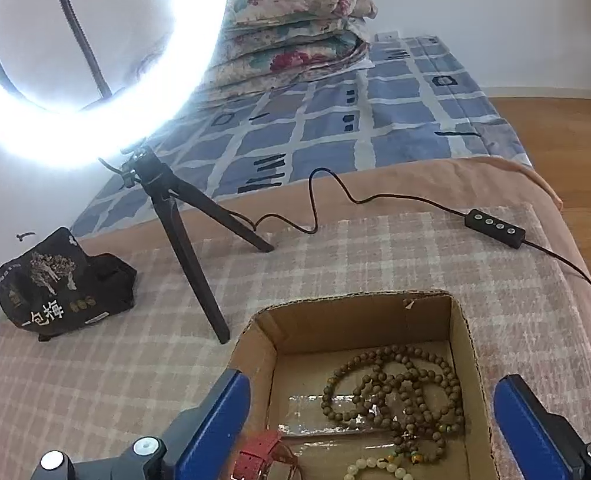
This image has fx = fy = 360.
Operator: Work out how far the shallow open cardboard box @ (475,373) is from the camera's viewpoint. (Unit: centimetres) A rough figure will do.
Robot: Somewhere near 19 centimetres.
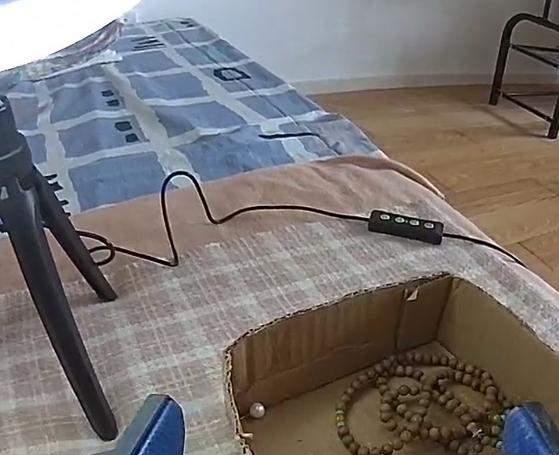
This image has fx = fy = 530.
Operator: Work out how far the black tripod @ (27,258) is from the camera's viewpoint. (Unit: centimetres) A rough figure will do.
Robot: Somewhere near 27 centimetres.
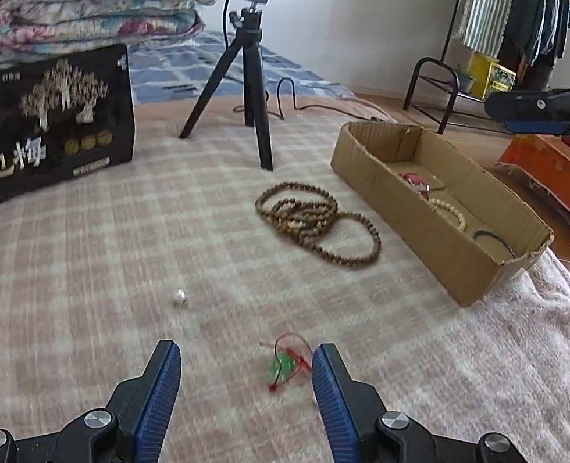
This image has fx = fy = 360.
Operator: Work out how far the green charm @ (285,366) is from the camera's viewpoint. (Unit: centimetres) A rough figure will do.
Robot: Somewhere near 23 centimetres.
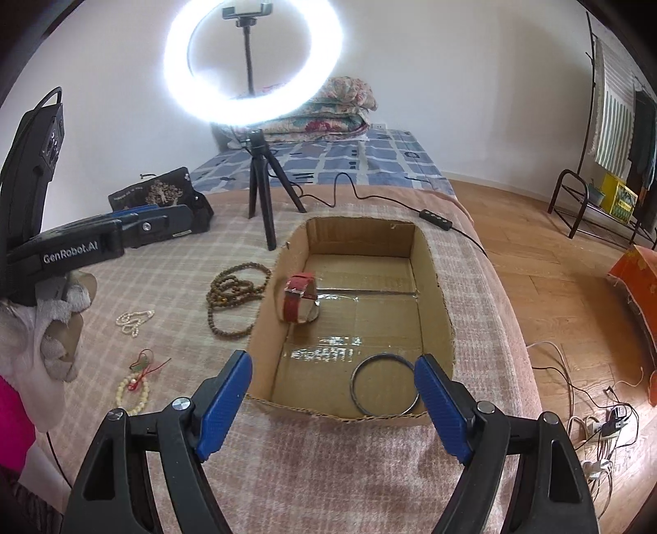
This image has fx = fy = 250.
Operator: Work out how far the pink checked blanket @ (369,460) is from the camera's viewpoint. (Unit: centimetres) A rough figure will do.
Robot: Somewhere near 18 centimetres.
